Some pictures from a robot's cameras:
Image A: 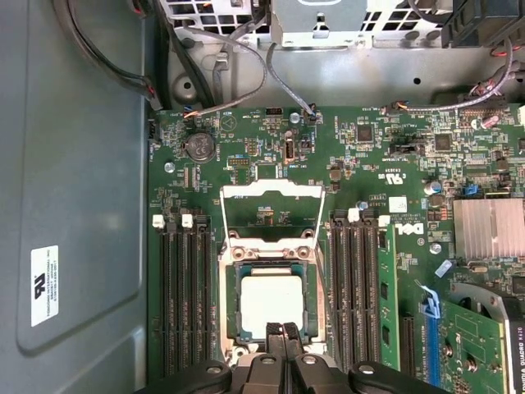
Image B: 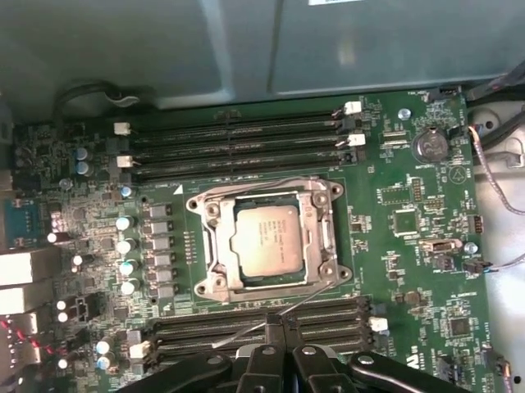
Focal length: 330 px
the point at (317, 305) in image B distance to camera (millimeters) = 209
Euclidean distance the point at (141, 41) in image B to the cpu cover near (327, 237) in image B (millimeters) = 149
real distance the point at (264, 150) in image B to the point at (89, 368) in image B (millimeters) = 182
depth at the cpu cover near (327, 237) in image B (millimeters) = 208
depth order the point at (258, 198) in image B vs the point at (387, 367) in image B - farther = point at (258, 198) in image B
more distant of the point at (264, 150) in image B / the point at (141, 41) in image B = point at (264, 150) in image B
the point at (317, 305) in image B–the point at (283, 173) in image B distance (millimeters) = 88
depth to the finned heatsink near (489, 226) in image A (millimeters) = 225
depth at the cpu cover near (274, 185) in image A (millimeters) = 236
